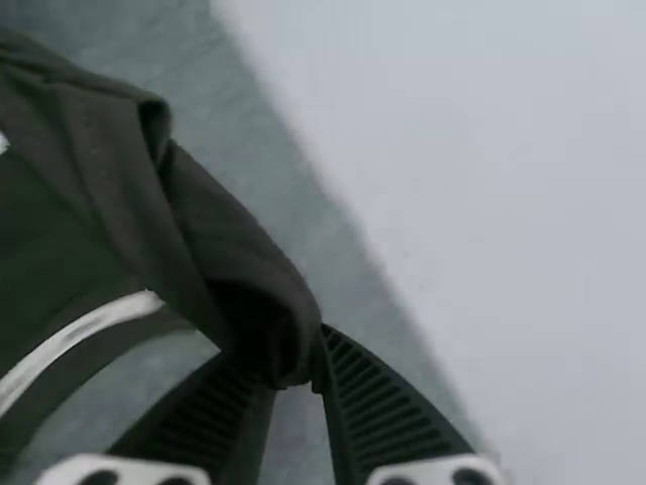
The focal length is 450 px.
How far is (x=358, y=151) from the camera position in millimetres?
310

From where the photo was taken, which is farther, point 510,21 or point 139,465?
point 510,21

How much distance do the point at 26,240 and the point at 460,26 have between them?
0.23m

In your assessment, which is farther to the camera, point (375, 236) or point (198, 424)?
point (375, 236)

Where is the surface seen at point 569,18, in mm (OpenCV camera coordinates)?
(104, -98, 199)

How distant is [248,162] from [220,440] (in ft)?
0.78

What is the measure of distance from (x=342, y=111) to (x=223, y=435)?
24.6 cm

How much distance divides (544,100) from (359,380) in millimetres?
189

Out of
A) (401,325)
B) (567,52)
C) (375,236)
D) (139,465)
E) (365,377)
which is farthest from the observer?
(401,325)

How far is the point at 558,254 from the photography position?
10.76 inches

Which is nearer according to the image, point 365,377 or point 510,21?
point 365,377

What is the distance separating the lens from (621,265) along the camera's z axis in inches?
10.04

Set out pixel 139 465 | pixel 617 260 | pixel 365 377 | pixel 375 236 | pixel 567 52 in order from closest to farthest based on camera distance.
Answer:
pixel 139 465 < pixel 365 377 < pixel 567 52 < pixel 617 260 < pixel 375 236

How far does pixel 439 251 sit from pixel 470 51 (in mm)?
138

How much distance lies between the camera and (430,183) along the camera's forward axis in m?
0.29

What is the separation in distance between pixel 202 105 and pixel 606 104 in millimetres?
219

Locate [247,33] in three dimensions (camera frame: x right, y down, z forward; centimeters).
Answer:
(-5.6, -13.7, 29.9)

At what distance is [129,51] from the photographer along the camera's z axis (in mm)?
250

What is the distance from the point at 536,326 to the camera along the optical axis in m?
0.32

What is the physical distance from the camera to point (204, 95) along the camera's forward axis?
281 mm

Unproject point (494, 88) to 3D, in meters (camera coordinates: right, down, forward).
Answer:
(0.084, -0.080, 0.237)

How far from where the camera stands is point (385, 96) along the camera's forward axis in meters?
0.27

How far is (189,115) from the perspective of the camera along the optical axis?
27.3 cm
